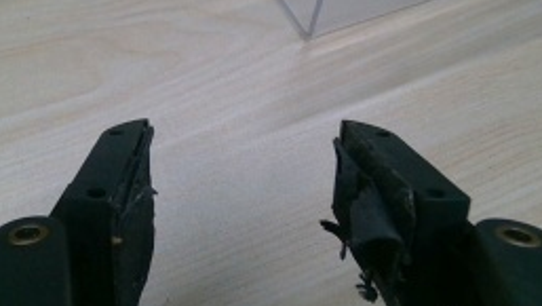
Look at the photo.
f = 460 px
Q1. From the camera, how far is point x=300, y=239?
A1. Roughly 15.0 centimetres.

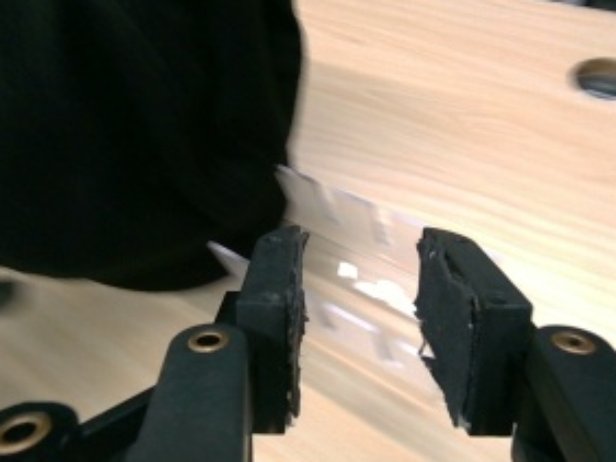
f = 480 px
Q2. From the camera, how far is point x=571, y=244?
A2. Roughly 31.0 centimetres.

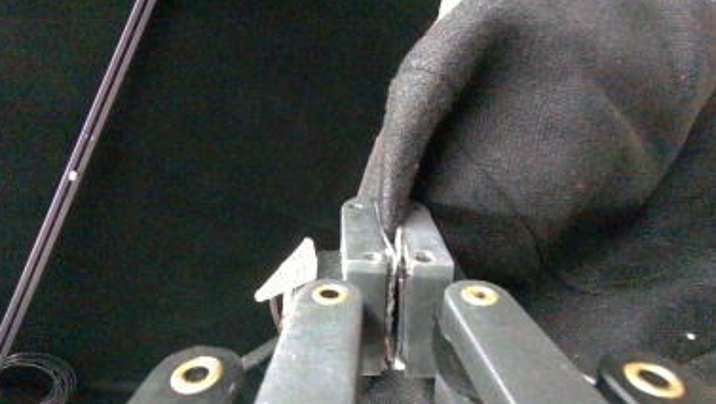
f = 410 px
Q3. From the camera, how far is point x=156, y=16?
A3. Roughly 99.2 centimetres.

